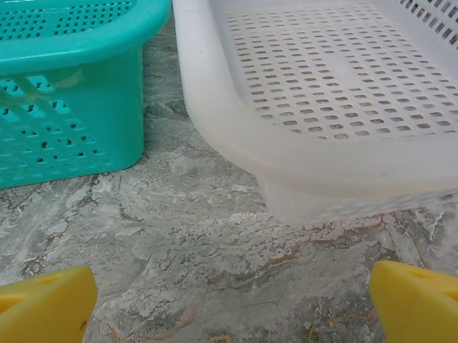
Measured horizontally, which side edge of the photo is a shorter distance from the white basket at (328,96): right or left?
Right
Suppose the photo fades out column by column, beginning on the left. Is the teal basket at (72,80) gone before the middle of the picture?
Yes
